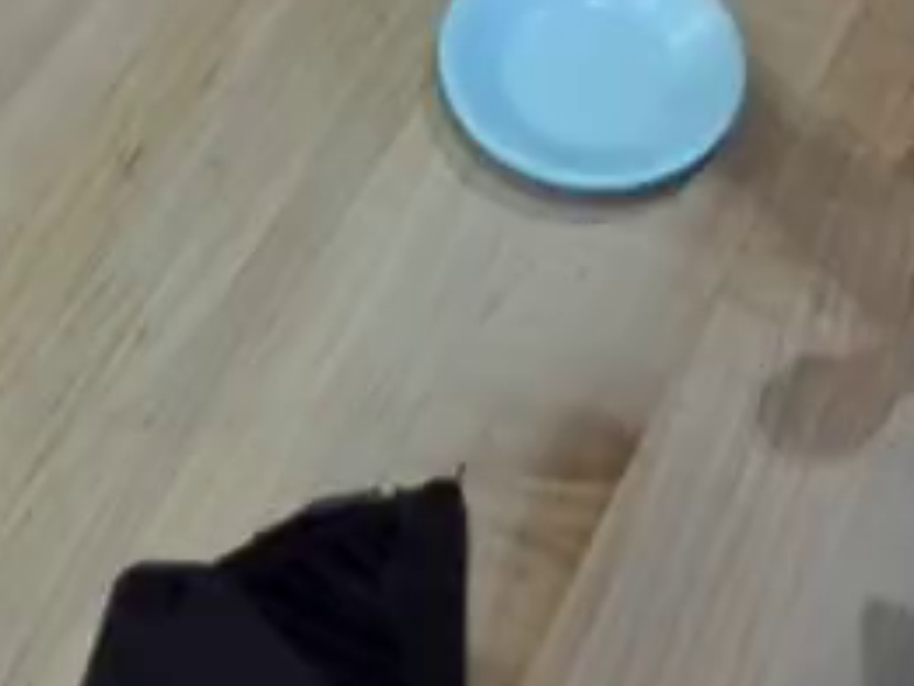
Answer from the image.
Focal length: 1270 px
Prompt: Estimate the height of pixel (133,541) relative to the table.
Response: 0.0 inches

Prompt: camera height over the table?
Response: 10.8 inches

